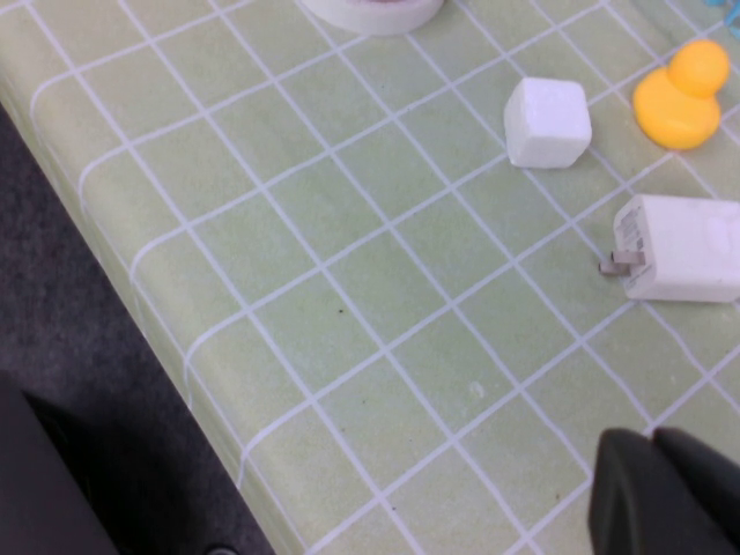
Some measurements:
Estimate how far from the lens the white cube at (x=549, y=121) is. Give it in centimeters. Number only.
33.8

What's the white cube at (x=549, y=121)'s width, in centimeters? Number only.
4.2

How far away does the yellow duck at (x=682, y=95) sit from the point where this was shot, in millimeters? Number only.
363

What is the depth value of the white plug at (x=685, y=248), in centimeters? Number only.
32.1

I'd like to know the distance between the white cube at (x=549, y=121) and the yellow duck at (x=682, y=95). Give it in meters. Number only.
0.082

